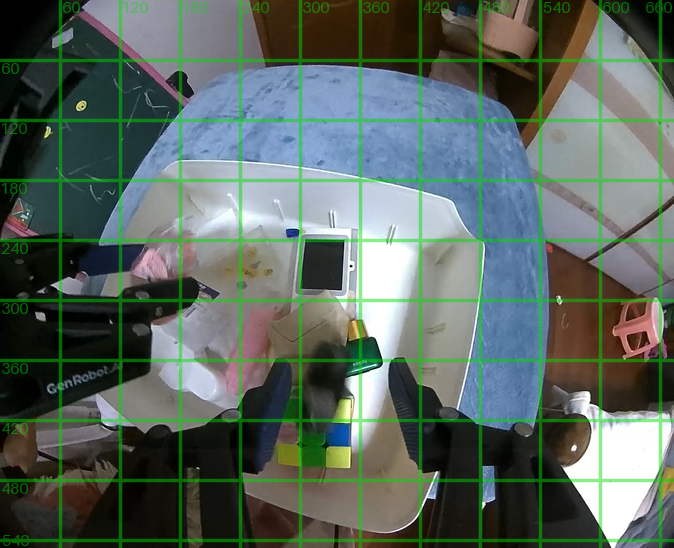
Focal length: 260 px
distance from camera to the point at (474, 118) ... 32 cm
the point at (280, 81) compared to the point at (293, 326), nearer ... The point at (293, 326)
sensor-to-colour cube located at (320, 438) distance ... 16 cm
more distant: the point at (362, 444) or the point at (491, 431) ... The point at (362, 444)
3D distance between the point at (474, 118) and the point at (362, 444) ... 49 cm
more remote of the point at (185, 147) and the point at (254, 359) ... The point at (185, 147)
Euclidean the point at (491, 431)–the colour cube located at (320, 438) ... 13 cm
